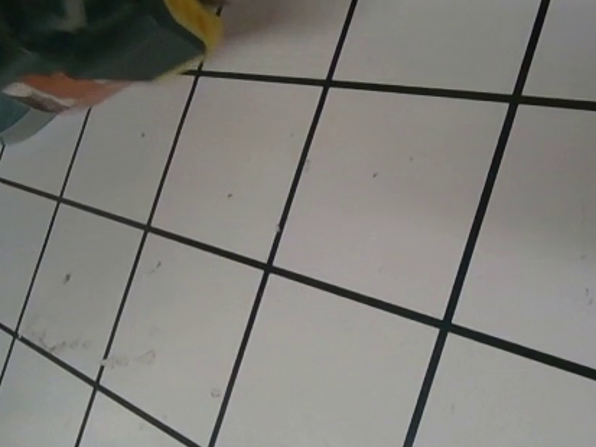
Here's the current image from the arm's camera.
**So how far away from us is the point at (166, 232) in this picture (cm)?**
~34.2 cm

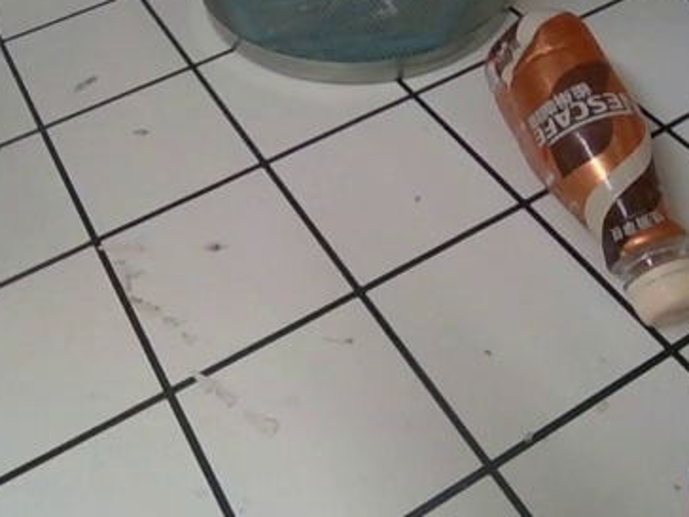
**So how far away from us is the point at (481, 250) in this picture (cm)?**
~37.4 cm

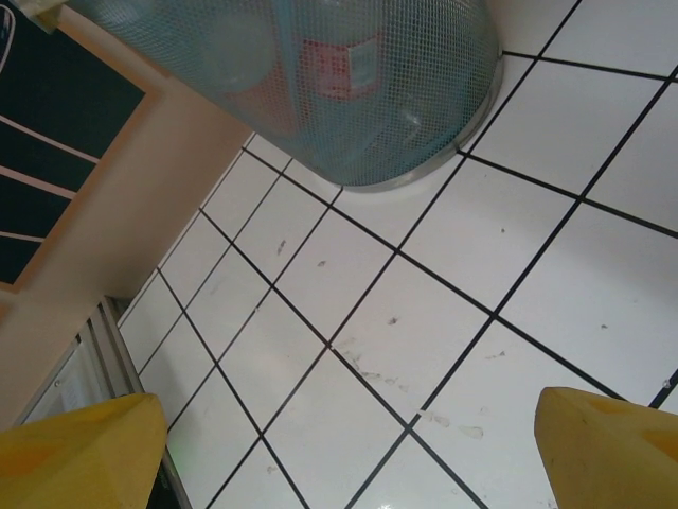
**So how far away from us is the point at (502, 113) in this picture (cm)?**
~34.9 cm

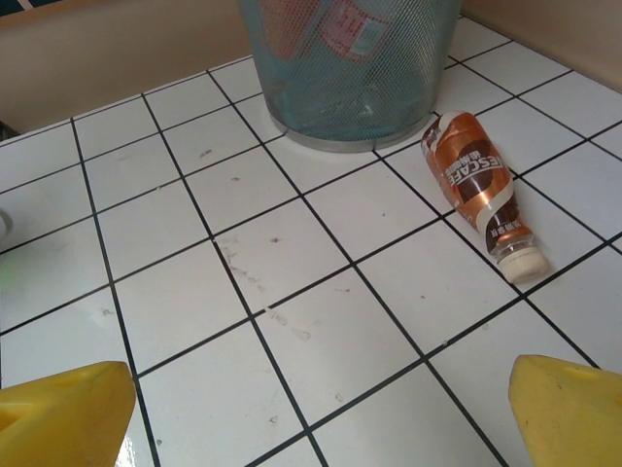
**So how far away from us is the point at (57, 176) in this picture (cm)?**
~45.4 cm

